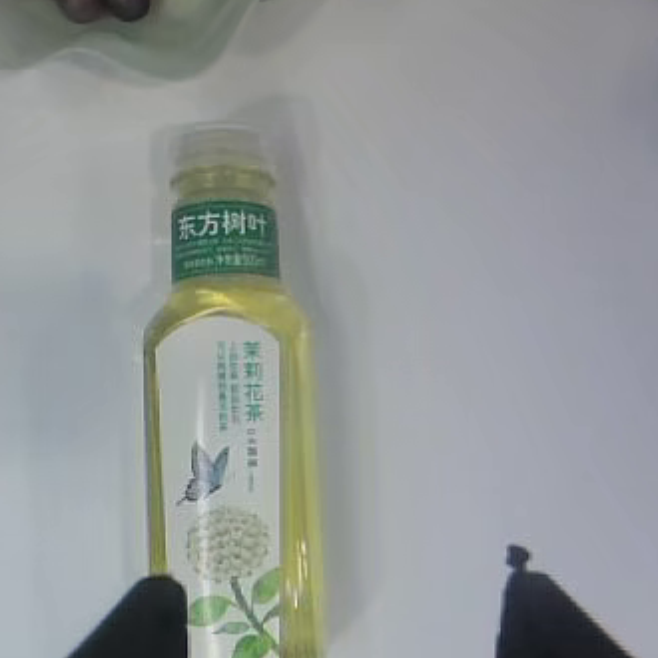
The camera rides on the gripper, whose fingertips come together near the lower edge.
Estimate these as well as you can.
> The green label at (218,236) left of the gripper?
(A) Yes
(B) No
A
> Is the gripper to the left of the bottle at (232,475) in the image?
(A) Yes
(B) No
B
> If we only count the gripper's forward direction, how far is the green label at (218,236) from the fingertips?
(A) 0.414 metres
(B) 0.253 metres
(C) 0.676 metres
(D) 0.155 metres
B
